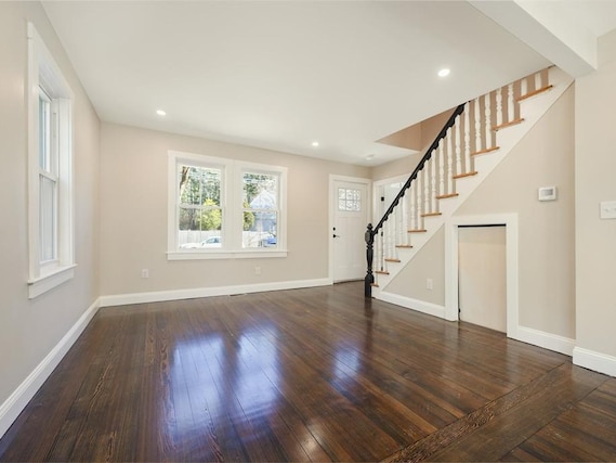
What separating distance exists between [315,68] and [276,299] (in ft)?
9.83

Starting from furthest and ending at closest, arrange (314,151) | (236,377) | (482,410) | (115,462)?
(314,151) → (236,377) → (482,410) → (115,462)

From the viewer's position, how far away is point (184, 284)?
13.4ft

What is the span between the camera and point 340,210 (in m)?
5.58

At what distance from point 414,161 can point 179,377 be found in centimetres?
478

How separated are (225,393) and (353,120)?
3.25 metres

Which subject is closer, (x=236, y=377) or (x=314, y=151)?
(x=236, y=377)

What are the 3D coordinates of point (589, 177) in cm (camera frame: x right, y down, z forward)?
(210, -40, 198)

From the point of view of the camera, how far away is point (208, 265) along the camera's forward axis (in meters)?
4.25

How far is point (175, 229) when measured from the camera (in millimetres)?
4053

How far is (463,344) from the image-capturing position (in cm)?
241

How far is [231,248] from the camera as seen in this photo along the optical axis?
4411 millimetres

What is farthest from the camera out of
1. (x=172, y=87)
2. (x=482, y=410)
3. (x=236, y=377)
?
(x=172, y=87)

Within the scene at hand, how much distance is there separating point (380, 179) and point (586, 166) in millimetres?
3749

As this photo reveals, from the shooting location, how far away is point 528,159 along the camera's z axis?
8.06ft

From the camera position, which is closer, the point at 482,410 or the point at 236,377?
the point at 482,410

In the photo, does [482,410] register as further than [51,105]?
No

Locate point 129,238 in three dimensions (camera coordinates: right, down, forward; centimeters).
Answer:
(-245, 9, 377)

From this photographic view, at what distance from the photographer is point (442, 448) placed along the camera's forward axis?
4.00ft

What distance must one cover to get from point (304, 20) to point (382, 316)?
2988 millimetres

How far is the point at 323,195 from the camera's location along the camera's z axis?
17.2 ft

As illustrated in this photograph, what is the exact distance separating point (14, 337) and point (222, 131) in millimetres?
3193

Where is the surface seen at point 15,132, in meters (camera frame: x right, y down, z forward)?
(-1.59, -0.54, 1.51)
